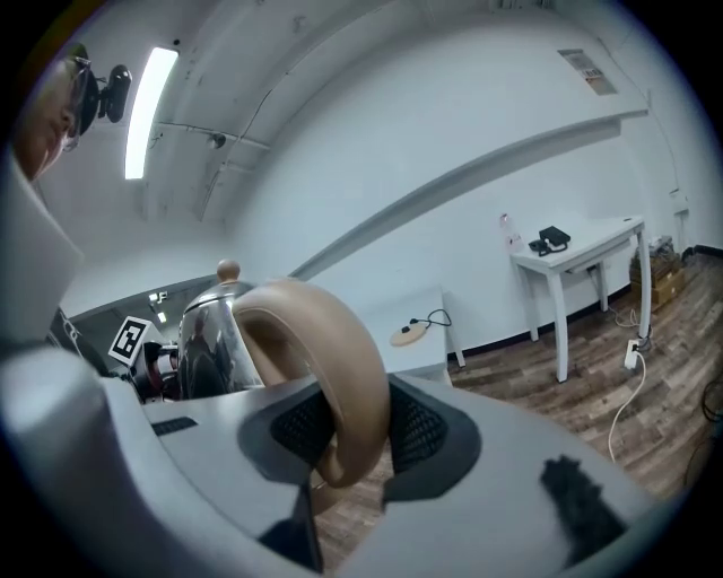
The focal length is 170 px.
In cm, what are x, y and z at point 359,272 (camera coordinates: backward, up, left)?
(-163.1, 15.0, 3.1)

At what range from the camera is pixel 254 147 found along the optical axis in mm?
1516

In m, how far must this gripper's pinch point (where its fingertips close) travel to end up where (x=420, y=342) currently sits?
0.52

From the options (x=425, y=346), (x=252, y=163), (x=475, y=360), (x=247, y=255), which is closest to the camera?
(x=425, y=346)

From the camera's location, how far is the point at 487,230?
3.507 ft

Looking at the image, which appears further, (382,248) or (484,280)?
(382,248)

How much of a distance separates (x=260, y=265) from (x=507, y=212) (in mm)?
2700

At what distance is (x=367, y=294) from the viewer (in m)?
1.65

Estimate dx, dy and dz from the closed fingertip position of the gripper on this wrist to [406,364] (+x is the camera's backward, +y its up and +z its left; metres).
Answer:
(-0.371, -0.174, -0.136)

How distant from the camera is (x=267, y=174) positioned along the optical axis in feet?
5.51

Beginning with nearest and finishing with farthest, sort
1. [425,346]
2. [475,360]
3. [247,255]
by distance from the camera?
1. [425,346]
2. [475,360]
3. [247,255]

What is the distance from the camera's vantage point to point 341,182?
4.350 ft

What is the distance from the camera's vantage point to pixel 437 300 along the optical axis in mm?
931

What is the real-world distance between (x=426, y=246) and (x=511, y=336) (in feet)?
3.49

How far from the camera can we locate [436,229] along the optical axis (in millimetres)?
1235

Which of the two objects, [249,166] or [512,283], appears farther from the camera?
[249,166]

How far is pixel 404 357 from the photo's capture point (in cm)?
52.1

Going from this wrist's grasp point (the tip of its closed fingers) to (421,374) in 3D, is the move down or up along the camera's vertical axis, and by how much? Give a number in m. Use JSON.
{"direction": "down", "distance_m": 0.183}

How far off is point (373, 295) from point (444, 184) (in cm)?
112.8

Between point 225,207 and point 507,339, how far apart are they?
3946 millimetres

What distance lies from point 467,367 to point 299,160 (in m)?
2.51

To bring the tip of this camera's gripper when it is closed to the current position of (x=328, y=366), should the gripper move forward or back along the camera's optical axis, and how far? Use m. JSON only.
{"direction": "back", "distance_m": 0.031}

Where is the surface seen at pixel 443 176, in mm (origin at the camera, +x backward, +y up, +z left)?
(-995, 773, -556)

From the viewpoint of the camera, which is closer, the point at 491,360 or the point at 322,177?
the point at 491,360

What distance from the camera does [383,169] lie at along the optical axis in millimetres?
1155

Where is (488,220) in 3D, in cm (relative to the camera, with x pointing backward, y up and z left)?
(-104.5, 49.8, -92.5)

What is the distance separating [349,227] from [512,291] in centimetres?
142.2
